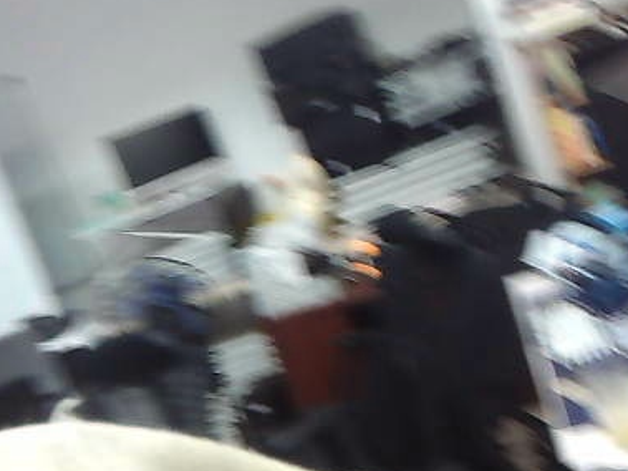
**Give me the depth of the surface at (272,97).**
357 cm.

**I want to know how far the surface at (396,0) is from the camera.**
364 cm.

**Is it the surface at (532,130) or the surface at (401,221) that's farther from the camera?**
The surface at (532,130).

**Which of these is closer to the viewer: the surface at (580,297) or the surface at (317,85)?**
The surface at (580,297).

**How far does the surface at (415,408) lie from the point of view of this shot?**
178 cm.

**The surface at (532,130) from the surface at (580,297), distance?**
153 cm.

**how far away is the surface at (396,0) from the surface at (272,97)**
76 cm.

